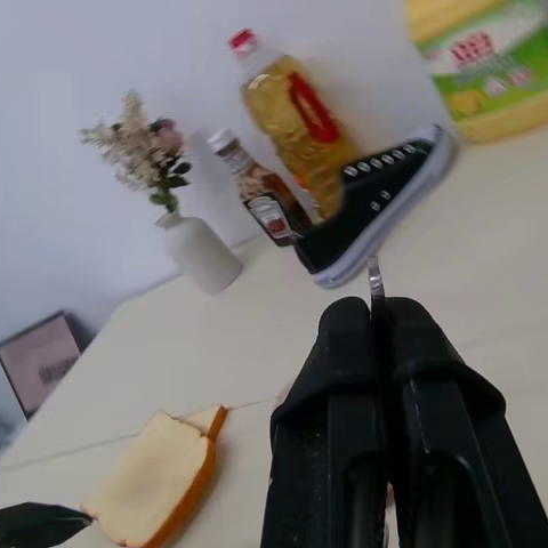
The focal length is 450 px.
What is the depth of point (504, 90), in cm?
50.6
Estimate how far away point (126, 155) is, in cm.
62.5
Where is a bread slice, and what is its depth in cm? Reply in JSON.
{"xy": [151, 493], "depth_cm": 39.3}
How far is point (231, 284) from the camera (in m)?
0.72
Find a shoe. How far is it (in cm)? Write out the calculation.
Pixel: (384, 183)
Edges: (342, 172), (396, 221)
Apparent span = √((396 - 342)² + (221 - 172)²) = 73 px
Physical span ≈ 8.9 cm
Depth = focal length · physical span / apparent span = 450 · 8.9 / 73 = 54.9 cm
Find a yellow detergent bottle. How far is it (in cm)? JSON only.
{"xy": [496, 56], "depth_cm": 48.6}
